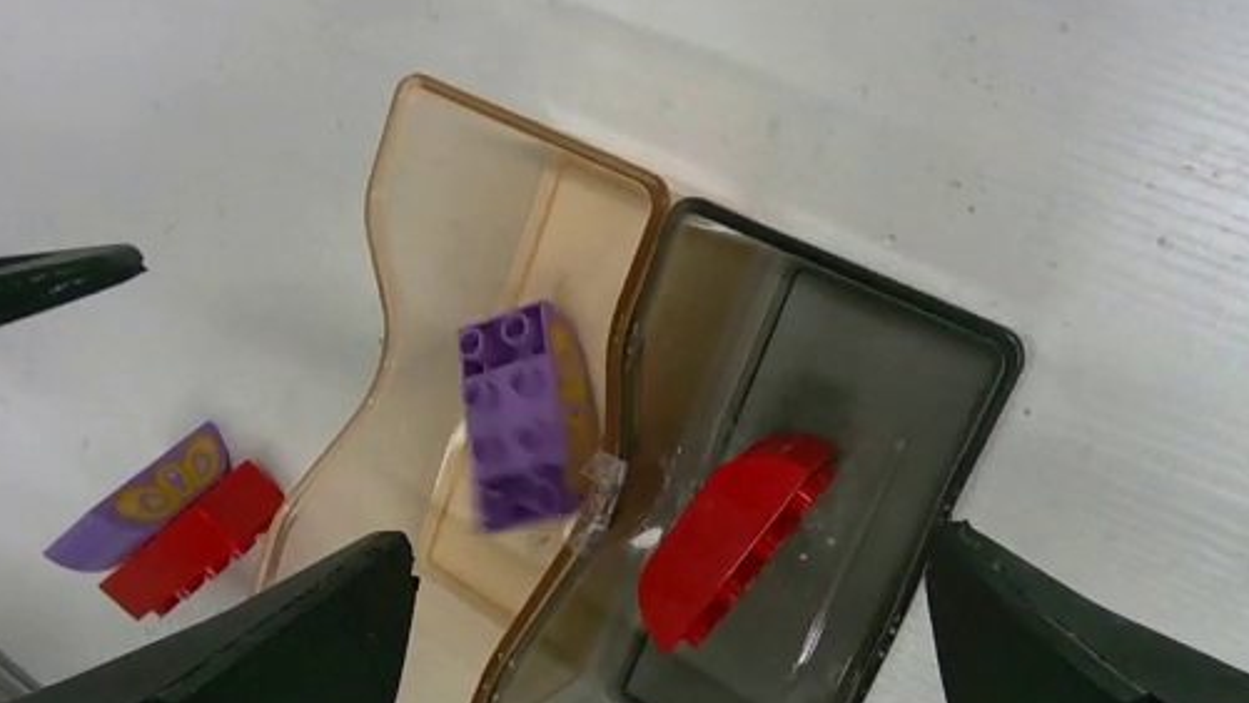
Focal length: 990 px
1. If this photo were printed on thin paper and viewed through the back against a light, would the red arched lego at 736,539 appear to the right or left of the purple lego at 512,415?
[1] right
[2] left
2
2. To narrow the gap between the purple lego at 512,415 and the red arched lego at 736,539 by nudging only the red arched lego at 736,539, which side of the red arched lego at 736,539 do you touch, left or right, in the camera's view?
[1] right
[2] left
1
